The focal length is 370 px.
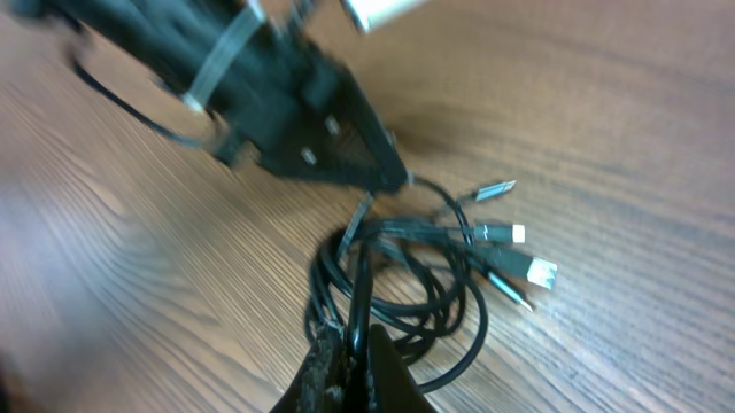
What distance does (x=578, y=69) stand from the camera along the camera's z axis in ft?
0.986

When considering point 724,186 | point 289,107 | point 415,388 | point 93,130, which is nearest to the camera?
point 415,388

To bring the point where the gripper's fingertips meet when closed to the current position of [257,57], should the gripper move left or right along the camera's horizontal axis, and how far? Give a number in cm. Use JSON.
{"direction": "left", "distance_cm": 4.9}

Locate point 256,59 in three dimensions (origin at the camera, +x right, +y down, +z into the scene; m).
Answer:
(-0.050, -0.068, 0.172)

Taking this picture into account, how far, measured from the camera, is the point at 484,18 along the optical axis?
1.152 feet

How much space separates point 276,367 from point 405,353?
4.16 inches

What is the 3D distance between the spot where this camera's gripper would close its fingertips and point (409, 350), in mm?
177

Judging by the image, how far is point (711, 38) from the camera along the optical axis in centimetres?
27.6

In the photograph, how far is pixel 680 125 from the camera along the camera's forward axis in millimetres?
259

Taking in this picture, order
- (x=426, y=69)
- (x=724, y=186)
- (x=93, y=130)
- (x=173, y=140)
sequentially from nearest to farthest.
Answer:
(x=724, y=186) → (x=426, y=69) → (x=173, y=140) → (x=93, y=130)

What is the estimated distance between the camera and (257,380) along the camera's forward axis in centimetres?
29.0

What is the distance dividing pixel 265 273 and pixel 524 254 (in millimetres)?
209

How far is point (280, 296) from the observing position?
0.311 m

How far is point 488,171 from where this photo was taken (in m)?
0.292

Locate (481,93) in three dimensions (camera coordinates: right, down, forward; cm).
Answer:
(10.1, -9.6, 32.1)

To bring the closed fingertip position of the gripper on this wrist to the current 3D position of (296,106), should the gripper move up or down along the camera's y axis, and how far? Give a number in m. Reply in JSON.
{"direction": "up", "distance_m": 0.080}

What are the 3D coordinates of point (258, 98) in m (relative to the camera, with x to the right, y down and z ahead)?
(-0.047, -0.047, 0.164)

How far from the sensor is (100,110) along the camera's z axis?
1.662ft

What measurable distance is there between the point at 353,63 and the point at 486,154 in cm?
17.4

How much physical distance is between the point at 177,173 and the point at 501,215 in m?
0.337

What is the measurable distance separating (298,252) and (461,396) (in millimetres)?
166

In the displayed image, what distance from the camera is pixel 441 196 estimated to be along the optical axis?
297 millimetres

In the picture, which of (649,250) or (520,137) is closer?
(649,250)

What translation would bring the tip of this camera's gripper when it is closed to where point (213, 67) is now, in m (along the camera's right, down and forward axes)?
(-0.069, -0.098, 0.074)

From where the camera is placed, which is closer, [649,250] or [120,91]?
[649,250]

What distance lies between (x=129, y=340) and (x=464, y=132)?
1.176ft

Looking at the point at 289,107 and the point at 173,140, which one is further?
the point at 173,140
